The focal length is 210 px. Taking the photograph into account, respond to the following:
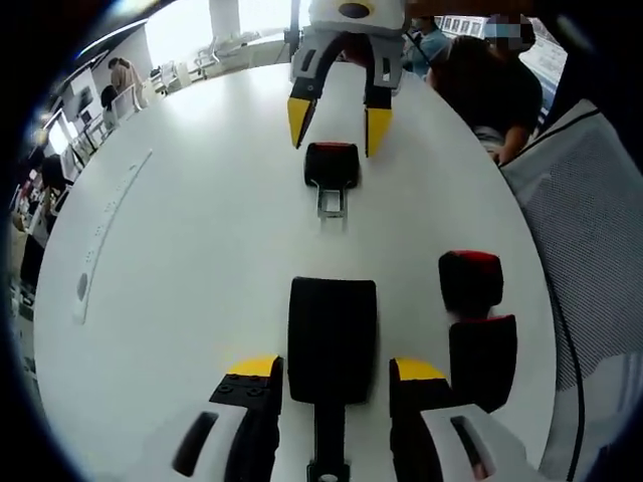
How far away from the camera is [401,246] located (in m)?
0.163

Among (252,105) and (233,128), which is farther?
(252,105)

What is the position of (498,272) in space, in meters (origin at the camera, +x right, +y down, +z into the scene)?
(0.127, 0.012, 0.125)

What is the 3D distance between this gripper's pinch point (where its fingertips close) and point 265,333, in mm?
50

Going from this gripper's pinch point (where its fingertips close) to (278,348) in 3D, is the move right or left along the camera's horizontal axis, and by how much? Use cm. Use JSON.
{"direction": "left", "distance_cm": 3.8}

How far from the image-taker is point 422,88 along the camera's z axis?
365mm

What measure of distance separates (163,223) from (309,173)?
0.512ft

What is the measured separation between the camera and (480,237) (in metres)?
0.173

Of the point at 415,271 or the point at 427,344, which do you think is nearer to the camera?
the point at 427,344

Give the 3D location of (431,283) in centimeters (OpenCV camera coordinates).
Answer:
(7.7, 2.1, 15.1)

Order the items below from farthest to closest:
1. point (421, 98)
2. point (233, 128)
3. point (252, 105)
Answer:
1. point (421, 98)
2. point (252, 105)
3. point (233, 128)

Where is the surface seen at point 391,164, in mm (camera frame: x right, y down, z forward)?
(64, -99, 207)

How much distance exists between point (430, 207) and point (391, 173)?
0.175 feet

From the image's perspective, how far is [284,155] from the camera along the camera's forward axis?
0.205 m

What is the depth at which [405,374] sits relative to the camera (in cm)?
8.4

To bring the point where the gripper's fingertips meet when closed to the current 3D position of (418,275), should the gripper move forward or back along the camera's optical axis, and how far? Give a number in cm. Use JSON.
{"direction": "forward", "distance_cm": 3.7}

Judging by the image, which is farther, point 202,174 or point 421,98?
point 421,98

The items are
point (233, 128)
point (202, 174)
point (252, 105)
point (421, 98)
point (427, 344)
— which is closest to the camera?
point (427, 344)

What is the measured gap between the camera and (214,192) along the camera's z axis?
18.0 centimetres

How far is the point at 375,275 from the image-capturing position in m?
0.152

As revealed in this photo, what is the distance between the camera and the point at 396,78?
0.133m

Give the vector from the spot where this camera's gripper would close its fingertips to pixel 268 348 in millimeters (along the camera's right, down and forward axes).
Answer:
(-45, 2, 10)

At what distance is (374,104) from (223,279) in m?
0.189

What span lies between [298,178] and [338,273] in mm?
101

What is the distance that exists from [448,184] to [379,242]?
4.79 inches

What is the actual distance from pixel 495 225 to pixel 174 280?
0.320 metres

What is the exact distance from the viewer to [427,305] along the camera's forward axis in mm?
143
